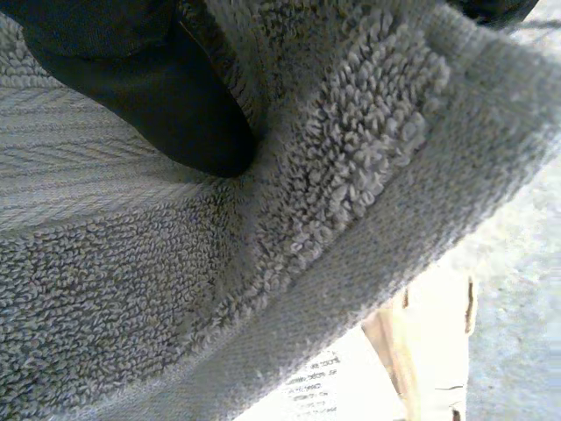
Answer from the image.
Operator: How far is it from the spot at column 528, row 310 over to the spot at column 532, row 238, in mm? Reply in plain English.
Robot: Around 120 millimetres, point to point.
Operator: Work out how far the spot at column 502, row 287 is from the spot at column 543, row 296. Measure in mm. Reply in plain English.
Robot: Estimated: 52 millimetres.
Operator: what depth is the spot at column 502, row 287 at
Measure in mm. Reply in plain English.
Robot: 547 millimetres, roughly.
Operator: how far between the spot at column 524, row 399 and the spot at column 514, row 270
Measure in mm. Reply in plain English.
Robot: Straight line: 234 millimetres.
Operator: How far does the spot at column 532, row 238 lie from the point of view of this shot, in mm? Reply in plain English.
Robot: Close to 505 millimetres.
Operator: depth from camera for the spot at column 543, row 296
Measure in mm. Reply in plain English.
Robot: It's about 518 millimetres away.
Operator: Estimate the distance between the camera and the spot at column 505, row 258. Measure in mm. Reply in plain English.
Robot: The depth is 534 millimetres.
